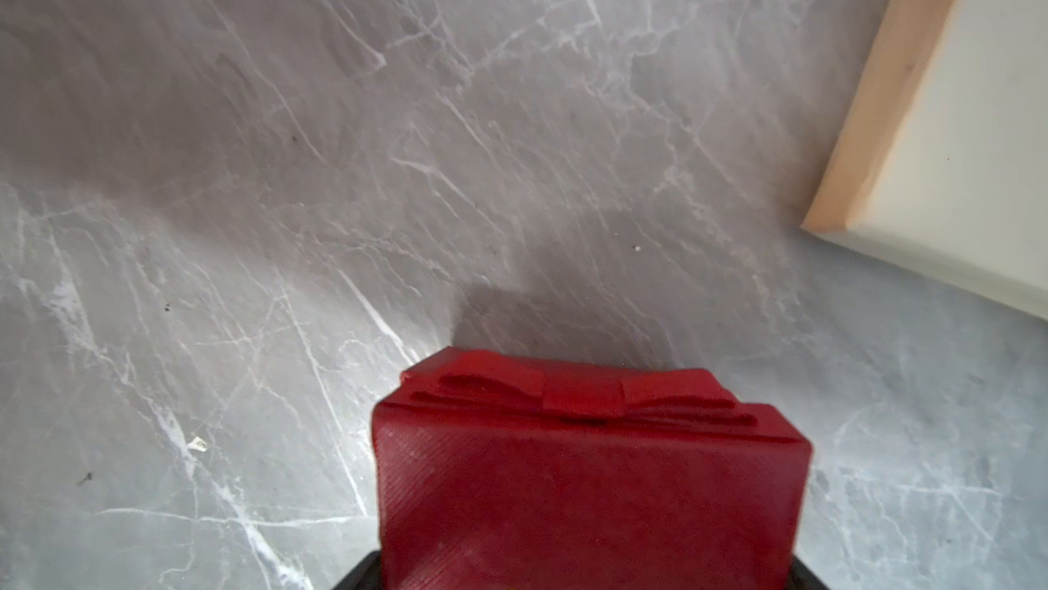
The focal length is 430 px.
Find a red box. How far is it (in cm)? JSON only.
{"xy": [589, 500], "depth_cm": 8.3}
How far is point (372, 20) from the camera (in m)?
0.137
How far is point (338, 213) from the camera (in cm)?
14.8
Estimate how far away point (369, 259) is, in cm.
15.0
